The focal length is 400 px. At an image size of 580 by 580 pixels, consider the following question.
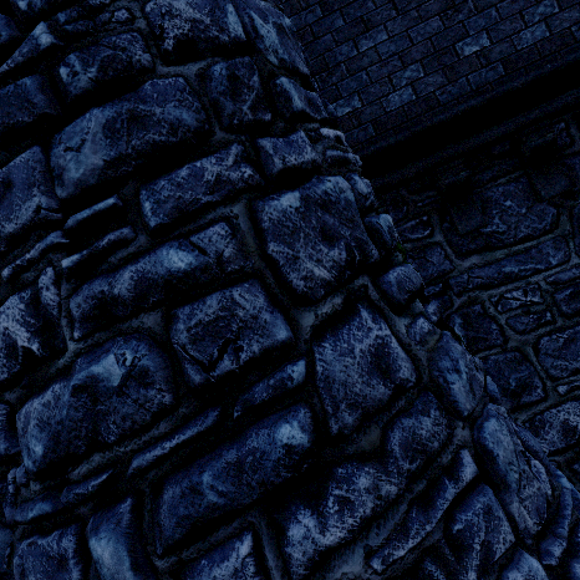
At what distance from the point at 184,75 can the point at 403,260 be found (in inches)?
73.6

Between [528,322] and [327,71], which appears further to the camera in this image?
[528,322]

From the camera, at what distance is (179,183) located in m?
2.10

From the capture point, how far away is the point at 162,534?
190cm

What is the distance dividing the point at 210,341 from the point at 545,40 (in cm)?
471

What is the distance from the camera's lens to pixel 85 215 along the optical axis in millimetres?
2077

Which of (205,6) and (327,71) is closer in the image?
(205,6)

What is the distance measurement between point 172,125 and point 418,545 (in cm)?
244

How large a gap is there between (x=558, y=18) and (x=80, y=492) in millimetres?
5761

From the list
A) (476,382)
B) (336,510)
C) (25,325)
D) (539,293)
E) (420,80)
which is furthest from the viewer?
(539,293)

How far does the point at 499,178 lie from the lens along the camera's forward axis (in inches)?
183

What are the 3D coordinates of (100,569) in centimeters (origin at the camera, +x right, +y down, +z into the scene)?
(-85, 124, 194)

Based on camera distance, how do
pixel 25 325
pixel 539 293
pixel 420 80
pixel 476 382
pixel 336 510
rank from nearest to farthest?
pixel 336 510
pixel 25 325
pixel 476 382
pixel 420 80
pixel 539 293

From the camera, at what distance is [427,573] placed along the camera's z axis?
196 centimetres

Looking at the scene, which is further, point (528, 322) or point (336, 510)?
point (528, 322)

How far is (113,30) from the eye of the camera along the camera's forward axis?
2184mm

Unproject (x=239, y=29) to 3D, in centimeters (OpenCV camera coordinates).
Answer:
(-30, -159, 228)

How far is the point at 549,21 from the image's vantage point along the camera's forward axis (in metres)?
3.93

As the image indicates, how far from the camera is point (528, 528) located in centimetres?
219

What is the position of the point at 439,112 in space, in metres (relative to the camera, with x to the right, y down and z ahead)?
(1.67, -1.98, 4.22)

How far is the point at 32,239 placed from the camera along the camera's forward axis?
2200 millimetres

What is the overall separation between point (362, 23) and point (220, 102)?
10.2ft

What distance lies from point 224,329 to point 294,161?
103 cm
